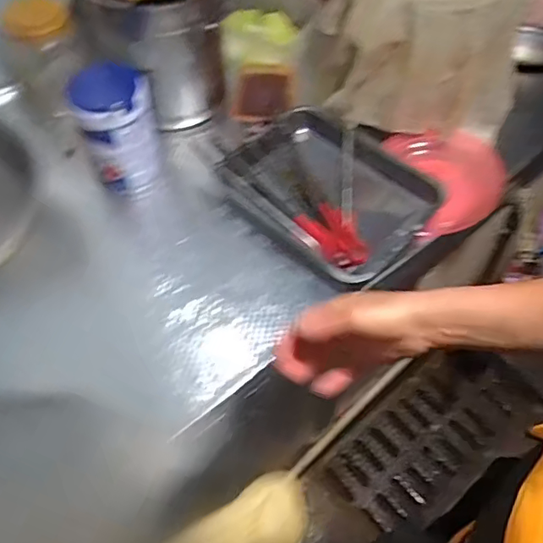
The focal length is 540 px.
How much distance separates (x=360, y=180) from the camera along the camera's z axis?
0.947 metres

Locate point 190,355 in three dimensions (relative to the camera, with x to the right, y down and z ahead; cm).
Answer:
(-11.9, 12.4, 79.7)

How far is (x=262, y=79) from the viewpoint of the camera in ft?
3.525

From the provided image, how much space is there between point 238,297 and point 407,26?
0.487m

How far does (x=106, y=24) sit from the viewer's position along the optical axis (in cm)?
88.5

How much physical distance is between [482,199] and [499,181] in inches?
2.94

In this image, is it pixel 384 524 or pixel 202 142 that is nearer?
pixel 202 142

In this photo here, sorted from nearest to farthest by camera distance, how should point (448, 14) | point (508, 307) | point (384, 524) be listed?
point (508, 307) < point (448, 14) < point (384, 524)

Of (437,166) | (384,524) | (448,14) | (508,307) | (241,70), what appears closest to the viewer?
(508,307)

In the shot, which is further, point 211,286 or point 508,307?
point 211,286

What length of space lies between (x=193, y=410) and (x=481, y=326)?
43.3 centimetres

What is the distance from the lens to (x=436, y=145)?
96.6 cm

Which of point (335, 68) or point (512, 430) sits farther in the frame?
point (512, 430)

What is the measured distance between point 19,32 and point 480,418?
4.504 feet

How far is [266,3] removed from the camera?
114.3 cm

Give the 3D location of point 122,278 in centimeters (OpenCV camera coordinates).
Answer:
(-23.7, 1.1, 86.0)

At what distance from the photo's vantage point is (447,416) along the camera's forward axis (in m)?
1.443

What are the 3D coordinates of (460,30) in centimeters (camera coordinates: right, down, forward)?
(28.7, -36.5, 82.2)

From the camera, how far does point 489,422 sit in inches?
56.52

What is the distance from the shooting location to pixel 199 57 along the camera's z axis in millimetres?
952

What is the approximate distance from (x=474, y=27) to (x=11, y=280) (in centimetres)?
79.4

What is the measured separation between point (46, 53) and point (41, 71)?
1.94 inches

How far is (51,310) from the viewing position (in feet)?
2.680
